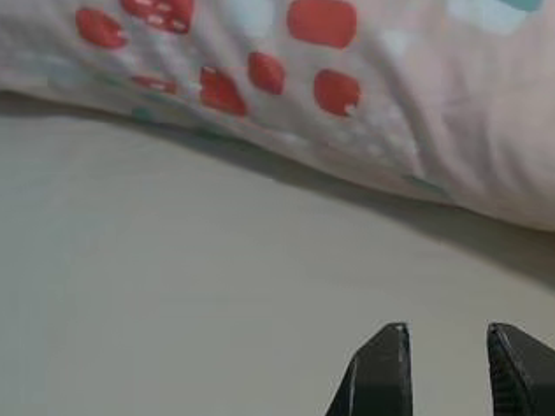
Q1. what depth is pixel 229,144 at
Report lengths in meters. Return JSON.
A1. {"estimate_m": 0.455}

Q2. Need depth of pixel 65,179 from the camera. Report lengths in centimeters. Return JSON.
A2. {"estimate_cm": 46.1}

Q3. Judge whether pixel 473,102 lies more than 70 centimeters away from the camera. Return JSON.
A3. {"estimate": false}

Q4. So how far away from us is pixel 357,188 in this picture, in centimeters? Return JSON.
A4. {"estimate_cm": 42.3}

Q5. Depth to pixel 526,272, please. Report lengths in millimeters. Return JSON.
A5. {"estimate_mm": 379}

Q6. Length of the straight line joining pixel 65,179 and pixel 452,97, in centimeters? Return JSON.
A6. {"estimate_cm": 25.1}

